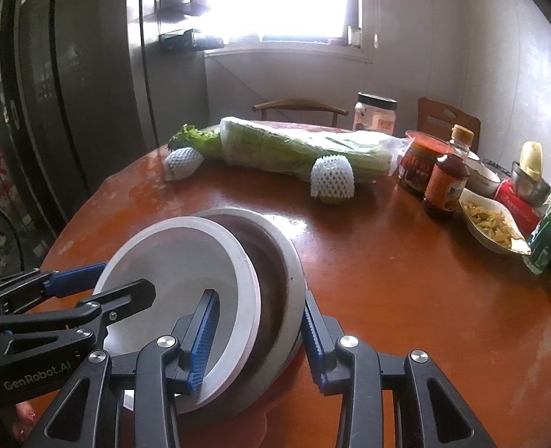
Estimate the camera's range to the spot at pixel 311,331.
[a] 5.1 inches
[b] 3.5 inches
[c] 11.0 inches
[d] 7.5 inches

[b] 3.5 inches

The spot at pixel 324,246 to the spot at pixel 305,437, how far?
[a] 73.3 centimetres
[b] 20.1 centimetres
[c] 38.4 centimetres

[b] 20.1 centimetres

